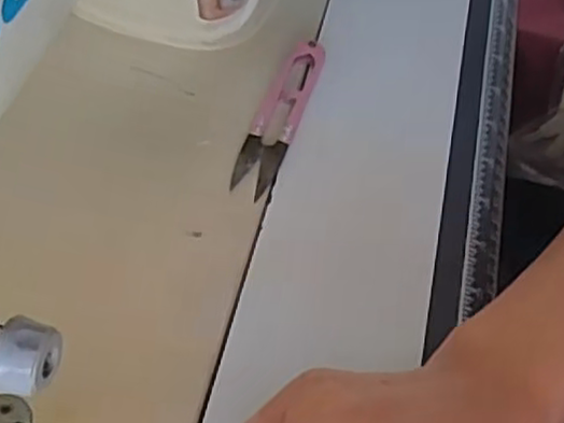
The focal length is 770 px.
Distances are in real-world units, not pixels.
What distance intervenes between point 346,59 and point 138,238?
14.9cm

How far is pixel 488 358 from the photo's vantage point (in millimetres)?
277

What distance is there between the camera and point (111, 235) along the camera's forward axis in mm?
349

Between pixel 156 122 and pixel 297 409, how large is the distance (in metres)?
0.183

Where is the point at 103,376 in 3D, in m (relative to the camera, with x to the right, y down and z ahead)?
(-0.070, 0.065, 0.318)

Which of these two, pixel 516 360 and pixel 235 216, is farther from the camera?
pixel 235 216

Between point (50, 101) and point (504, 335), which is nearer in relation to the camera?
point (504, 335)

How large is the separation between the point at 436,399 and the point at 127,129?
20.2 cm

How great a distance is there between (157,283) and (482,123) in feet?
0.601

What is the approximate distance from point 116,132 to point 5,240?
7.4 cm

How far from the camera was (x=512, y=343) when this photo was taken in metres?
0.283

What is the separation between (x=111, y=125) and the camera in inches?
14.89

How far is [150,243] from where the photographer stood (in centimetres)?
34.9

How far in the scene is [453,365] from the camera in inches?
10.95

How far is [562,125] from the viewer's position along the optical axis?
2.241 feet

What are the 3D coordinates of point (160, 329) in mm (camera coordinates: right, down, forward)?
(-50, 49, 331)

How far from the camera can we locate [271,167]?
0.374 meters

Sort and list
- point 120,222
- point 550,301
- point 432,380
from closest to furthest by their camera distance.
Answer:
point 432,380 < point 550,301 < point 120,222

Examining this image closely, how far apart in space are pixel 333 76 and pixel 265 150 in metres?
0.062

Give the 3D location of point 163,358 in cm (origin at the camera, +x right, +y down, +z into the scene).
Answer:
(-4.8, 6.0, 32.3)

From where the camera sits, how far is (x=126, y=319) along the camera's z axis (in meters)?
0.331

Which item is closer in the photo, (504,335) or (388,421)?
(388,421)

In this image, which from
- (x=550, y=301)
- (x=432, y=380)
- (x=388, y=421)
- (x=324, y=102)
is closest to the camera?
(x=388, y=421)
